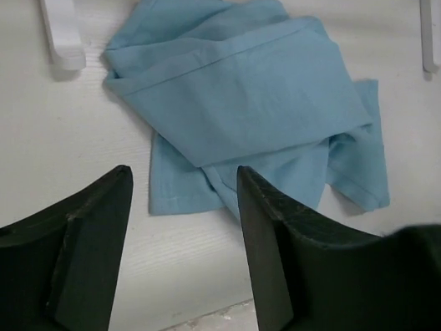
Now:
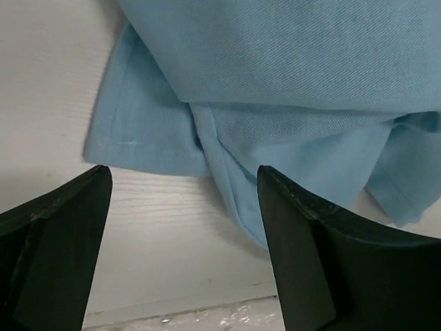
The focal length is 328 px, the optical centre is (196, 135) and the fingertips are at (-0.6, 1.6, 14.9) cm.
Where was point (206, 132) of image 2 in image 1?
[215, 180]
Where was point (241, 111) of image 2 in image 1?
[231, 164]
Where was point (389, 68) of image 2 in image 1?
[299, 121]
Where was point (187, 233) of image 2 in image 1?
[220, 248]
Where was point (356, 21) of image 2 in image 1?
[272, 104]
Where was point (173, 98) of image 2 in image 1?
[191, 166]
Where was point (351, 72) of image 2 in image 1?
[280, 128]
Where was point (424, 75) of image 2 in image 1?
[319, 118]
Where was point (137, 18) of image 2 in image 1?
[162, 131]
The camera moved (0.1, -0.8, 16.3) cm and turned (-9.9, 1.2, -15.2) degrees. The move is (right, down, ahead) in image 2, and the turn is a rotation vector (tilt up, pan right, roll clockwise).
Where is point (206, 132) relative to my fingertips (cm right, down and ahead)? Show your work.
Same point in image 1: (215, 180)
Lens distortion: small
Corrected for the turn = (215, 180) rotated by (9.9, -1.2, 15.2) degrees = (203, 126)
Parallax in y = 126 − 132 = -6 px, too small to triangulate
Depth by eye ≈ 22.8 cm
Right of the camera = (x − centre x) × depth / focal length = (206 − 196) × 22.8 / 328 = 0.7 cm
Down from the camera = (y − centre y) × depth / focal length = (132 − 135) × 22.8 / 328 = -0.2 cm
Offset = (right, down, depth) − fingertips = (0.7, -0.2, 22.8) − (-0.6, 1.6, 14.9) = (1.3, -1.8, 7.9) cm
Between the fingers? no
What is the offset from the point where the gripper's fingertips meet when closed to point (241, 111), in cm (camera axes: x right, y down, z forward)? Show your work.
Same point in image 1: (231, 164)
Lens distortion: small
Corrected for the turn = (231, 164) rotated by (9.9, -1.2, 15.2) degrees = (223, 115)
Parallax in x = 223 − 241 = -18 px
Pixels from centre = 223 − 196 = 27 px
Depth = (focal length × move right − pixels from centre × move ahead) / parallax = (328 × 0.1 − 27 × 16.3) / (-18) = (32.8 − 440.1) / (-18) = -407.3 / (-18) = 22.6 cm
Right of the camera = (x − centre x) × depth / focal length = (241 − 196) × 22.6 / 328 = 3.1 cm
Down from the camera = (y − centre y) × depth / focal length = (111 − 135) × 22.6 / 328 = -1.7 cm
Offset = (right, down, depth) − fingertips = (3.1, -1.7, 22.6) − (-0.6, 1.6, 14.9) = (3.7, -3.3, 7.7) cm
Between the fingers? no
